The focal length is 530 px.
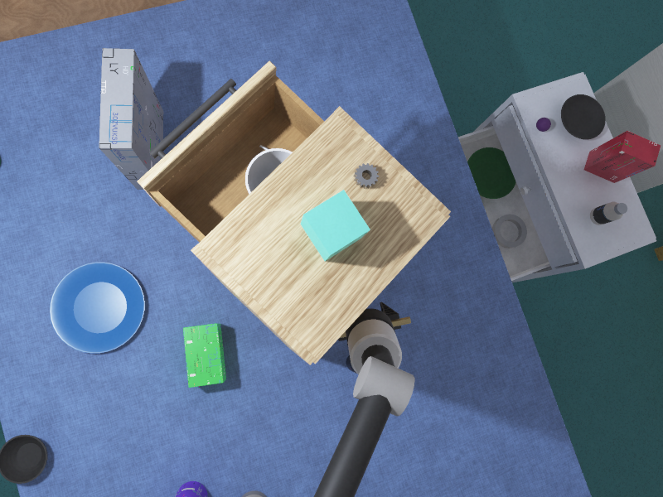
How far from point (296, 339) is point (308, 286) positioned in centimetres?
6.4

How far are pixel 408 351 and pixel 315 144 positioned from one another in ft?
2.284

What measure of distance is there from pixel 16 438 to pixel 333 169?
2.938ft

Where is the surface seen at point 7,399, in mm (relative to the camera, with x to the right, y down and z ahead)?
(-672, 314, 1103)

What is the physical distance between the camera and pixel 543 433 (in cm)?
122.8

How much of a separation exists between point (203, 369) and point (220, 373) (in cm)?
3.6

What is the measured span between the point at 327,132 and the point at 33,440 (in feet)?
2.994

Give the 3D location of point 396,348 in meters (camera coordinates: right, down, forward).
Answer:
(0.087, 0.134, 0.711)

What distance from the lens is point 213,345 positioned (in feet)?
3.574

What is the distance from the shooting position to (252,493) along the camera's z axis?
1113 mm

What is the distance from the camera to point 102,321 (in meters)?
1.145

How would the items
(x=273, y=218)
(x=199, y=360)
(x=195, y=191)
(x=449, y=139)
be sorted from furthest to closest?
(x=449, y=139)
(x=199, y=360)
(x=195, y=191)
(x=273, y=218)

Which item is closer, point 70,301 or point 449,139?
point 70,301

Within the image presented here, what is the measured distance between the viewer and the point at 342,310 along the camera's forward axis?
0.634m

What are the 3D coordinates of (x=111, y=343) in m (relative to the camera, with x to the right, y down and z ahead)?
(-0.467, 0.202, 1.128)

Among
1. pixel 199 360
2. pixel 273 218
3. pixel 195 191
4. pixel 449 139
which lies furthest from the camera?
pixel 449 139

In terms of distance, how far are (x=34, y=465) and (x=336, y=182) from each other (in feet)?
3.001

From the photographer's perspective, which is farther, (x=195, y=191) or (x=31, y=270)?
(x=31, y=270)

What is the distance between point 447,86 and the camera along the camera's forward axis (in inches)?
92.20

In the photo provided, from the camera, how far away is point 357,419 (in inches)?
24.06

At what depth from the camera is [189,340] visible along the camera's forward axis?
42.73 inches

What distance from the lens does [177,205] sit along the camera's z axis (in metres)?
0.740

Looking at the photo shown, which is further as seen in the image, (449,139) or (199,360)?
(449,139)
